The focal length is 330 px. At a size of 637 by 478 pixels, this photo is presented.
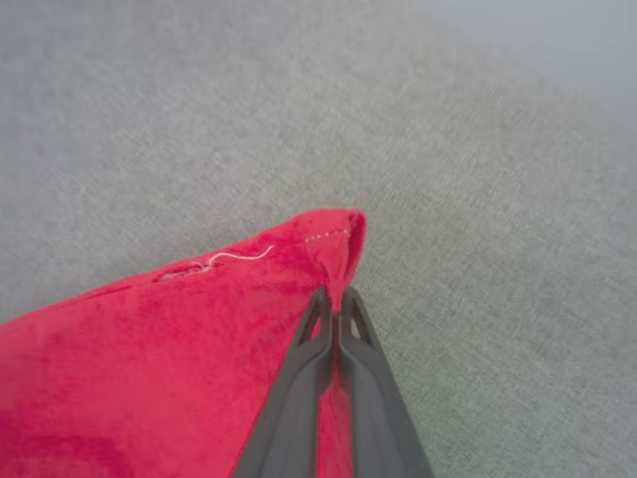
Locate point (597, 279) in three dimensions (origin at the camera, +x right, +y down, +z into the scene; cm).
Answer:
(11.7, 1.6, 12.8)

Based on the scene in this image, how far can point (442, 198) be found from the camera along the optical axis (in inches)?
5.95

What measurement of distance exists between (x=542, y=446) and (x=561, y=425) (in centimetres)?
1.1

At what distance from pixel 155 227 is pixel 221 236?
0.109 feet

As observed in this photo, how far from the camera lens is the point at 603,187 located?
0.139 m

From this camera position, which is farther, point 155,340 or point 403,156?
point 403,156

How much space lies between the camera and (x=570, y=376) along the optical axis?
0.393 ft

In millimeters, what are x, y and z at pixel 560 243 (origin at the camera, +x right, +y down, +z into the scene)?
(105, 2, 135)

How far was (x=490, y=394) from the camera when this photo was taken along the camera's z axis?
0.406 ft

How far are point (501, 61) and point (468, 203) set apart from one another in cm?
8.3

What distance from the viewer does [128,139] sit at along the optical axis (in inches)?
6.62

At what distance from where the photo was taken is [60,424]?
0.135 m

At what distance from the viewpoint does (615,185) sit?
13.9 cm

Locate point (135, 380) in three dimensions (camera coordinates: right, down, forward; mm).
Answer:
(-77, 59, 134)

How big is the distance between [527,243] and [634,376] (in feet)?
0.216

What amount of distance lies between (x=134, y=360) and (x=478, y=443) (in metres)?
0.145

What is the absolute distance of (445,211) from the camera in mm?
149

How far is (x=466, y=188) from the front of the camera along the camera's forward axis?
0.151 meters

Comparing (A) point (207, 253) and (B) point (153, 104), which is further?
(B) point (153, 104)

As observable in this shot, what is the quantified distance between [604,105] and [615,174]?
0.038 m

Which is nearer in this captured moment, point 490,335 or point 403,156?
point 490,335
